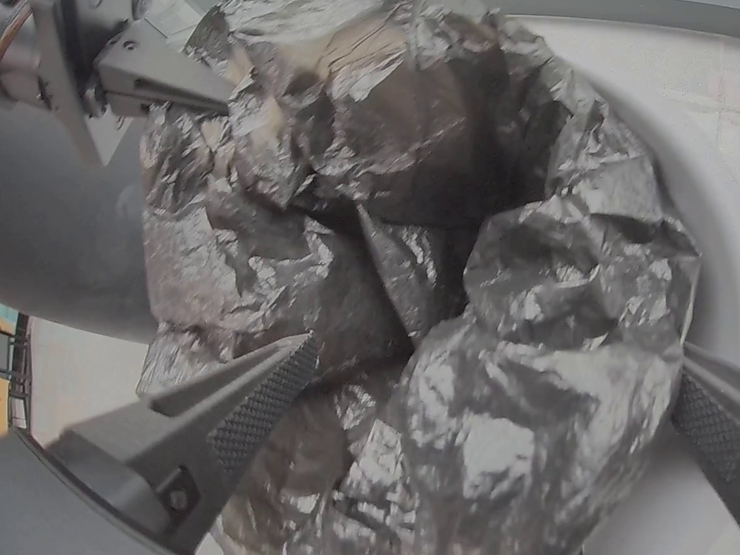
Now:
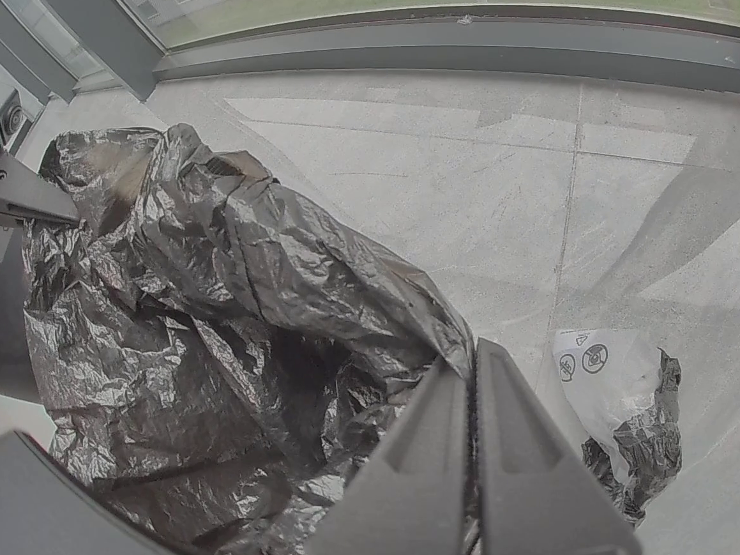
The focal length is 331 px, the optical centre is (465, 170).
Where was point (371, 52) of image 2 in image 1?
out of view
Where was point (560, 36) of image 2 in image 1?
out of view
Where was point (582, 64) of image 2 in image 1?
[722, 21]
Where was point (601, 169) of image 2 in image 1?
out of view
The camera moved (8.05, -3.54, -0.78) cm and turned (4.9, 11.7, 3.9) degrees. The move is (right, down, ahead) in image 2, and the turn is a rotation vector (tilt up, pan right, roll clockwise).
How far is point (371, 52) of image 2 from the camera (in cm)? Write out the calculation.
Match in image 1: out of view, so can't triangulate
Depth by eye ~ 48.3 cm
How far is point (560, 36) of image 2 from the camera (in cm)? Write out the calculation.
Match in image 1: out of view, so can't triangulate
Depth by eye ~ 40.4 cm
